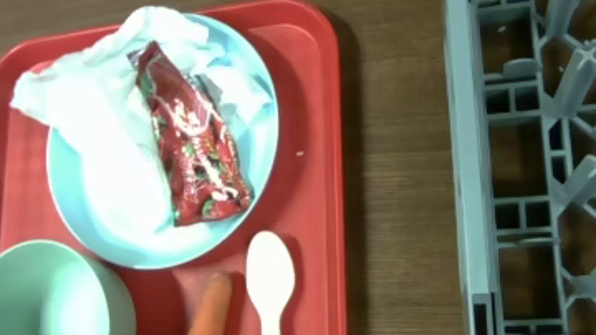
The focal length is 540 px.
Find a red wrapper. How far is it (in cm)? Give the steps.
Position in the image: (197, 145)
Edge pixels: (175, 67), (215, 219)
Span in the image = √((215 − 175)² + (219 − 67)²) = 157 px
Physical span ≈ 10.8 cm
Distance from the camera = focal length × physical span / span in the image = 540 × 10.8 / 157 = 37.1 cm
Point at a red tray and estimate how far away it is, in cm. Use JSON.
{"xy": [282, 25], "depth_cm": 39.0}
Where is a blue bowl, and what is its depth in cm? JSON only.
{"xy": [171, 246], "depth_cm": 37.7}
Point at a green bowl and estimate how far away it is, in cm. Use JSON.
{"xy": [50, 320], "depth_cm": 39.8}
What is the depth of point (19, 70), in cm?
43.8
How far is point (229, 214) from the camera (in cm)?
36.5
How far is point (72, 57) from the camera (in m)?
0.37
